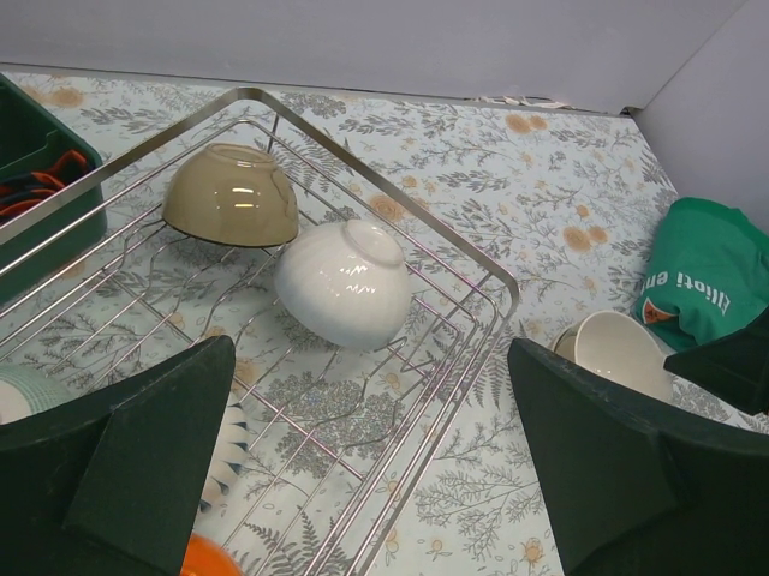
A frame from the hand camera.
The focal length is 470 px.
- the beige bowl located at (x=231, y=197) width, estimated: 97 mm
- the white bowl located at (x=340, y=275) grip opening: 107 mm
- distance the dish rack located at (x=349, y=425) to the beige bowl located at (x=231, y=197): 215 mm
